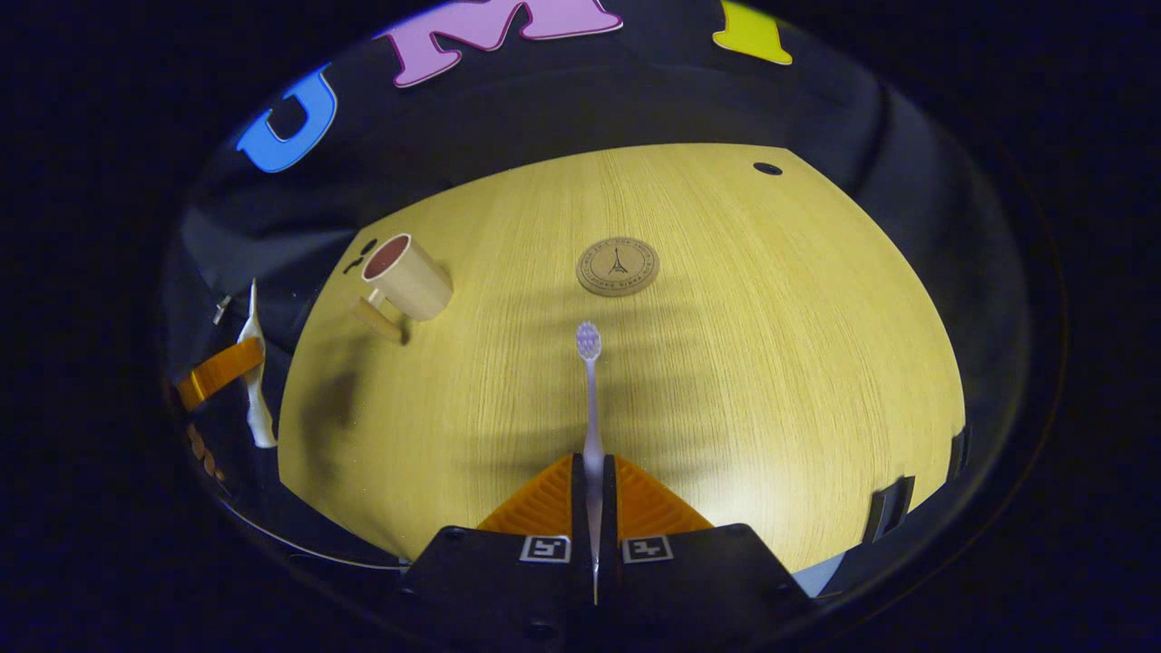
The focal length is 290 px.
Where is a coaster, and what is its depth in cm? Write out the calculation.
Position in the image: (618, 266)
Edges: (577, 276), (657, 258)
Size in pixels = √((657 - 577)² + (276 - 258)²) = 82 px
Physical size ≈ 9.2 cm
Distance = focal length × physical size / size in pixels = 290 × 9.2 / 82 = 32.5 cm
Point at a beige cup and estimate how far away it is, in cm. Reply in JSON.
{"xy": [407, 278], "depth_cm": 27.7}
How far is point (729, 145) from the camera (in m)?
0.419
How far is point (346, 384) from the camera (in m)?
0.320
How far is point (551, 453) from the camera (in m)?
0.224
